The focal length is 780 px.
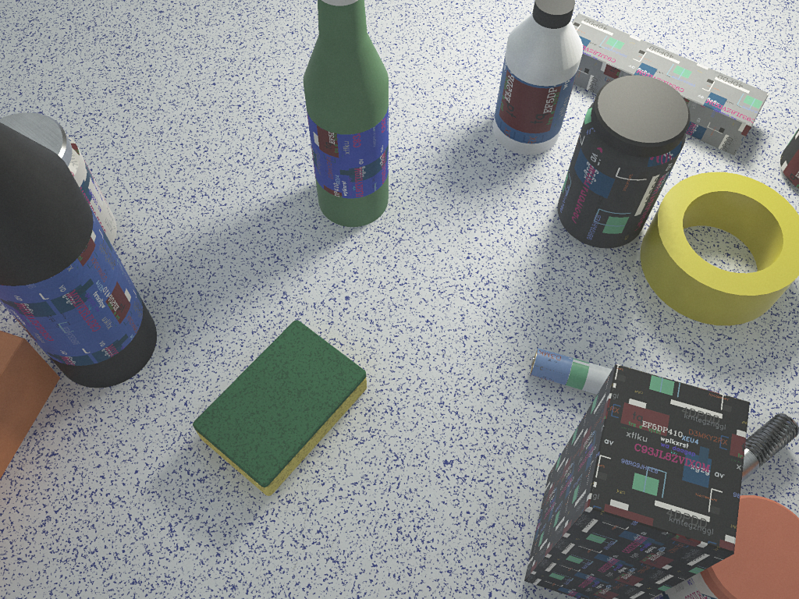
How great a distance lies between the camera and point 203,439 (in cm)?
55.3

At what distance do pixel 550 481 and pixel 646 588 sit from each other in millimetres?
104

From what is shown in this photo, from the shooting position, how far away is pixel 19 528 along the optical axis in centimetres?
53.1

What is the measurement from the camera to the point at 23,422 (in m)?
0.555

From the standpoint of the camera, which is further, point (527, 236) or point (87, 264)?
point (527, 236)

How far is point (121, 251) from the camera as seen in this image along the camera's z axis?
0.641 m

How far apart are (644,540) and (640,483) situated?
31 millimetres

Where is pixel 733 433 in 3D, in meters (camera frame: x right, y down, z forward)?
(0.158, 0.064, 0.372)

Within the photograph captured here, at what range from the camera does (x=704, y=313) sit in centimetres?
60.4

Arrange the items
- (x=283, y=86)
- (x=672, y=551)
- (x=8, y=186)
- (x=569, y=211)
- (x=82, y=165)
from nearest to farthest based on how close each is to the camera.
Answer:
(x=672, y=551) < (x=8, y=186) < (x=82, y=165) < (x=569, y=211) < (x=283, y=86)

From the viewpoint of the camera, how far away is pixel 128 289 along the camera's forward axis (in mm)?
536

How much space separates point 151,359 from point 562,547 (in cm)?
33.6

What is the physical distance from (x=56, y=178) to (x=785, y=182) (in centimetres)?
58.5

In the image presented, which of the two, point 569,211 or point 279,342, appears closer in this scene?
point 279,342

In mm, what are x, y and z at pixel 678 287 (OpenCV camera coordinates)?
(213, -9, 599)

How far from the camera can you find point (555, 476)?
50.5cm

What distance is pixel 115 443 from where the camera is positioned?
0.561m
